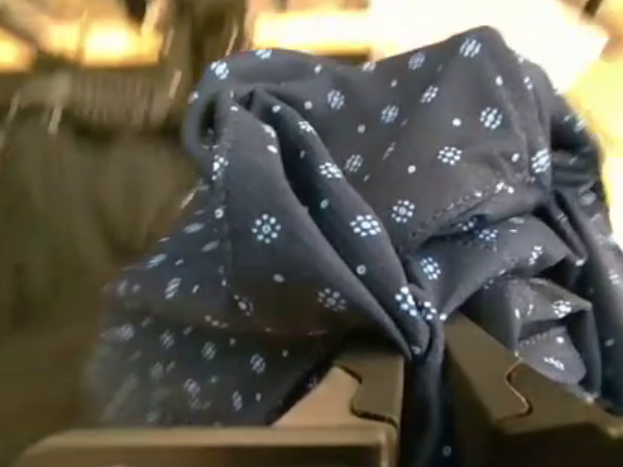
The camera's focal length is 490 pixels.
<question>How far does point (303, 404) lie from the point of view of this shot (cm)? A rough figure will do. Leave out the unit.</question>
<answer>6</answer>
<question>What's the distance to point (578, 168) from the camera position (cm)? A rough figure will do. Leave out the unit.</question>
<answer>12</answer>
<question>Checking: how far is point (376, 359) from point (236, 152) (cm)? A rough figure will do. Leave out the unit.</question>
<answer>5</answer>
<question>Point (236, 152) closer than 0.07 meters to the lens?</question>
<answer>nope</answer>
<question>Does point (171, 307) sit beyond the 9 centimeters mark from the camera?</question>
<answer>yep</answer>
